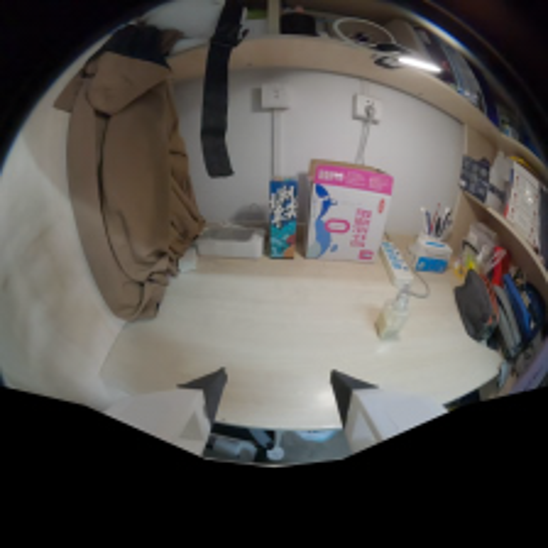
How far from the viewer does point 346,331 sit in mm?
420

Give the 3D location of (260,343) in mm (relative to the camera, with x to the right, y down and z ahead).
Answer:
(-26, 133, 401)

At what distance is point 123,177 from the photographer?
0.285 m

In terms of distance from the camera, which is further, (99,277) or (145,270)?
(145,270)

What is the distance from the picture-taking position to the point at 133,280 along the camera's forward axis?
16.11 inches

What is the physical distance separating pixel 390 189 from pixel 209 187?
1.916ft

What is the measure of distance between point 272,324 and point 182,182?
0.417 m

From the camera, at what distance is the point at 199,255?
25.36 inches

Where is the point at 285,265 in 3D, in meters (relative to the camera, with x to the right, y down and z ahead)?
(0.031, -0.028, 0.604)

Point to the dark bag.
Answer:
(480, 307)

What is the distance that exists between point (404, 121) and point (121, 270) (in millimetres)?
923

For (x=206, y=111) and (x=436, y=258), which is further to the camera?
(x=436, y=258)

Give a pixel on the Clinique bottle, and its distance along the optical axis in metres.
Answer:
(395, 316), 0.362 metres

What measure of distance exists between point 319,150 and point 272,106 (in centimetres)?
20.7

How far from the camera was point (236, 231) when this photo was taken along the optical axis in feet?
2.116

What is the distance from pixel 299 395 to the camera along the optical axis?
12.43 inches

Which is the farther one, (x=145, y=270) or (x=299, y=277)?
(x=299, y=277)

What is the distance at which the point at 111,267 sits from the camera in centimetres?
33.4

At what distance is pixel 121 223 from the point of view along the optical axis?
33.5 cm

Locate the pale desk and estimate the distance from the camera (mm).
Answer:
(245, 331), 423 mm
